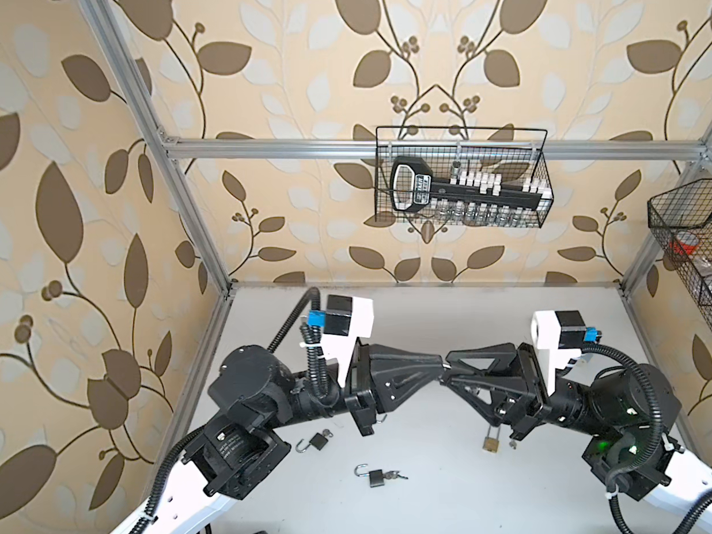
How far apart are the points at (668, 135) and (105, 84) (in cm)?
115.1
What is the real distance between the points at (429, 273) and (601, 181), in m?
0.494
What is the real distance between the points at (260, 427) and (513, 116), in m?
0.812
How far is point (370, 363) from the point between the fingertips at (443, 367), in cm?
8.2
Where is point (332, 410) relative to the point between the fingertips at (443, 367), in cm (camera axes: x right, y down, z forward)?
-12.2, 4.6, -1.1
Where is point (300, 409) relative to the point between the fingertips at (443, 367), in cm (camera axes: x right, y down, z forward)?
-15.6, 4.5, -1.4
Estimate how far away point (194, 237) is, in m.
1.117
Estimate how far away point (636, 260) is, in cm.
118.1
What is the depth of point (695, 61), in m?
0.817
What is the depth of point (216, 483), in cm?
42.6
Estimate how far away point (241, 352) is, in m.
0.415
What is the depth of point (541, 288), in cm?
125.5
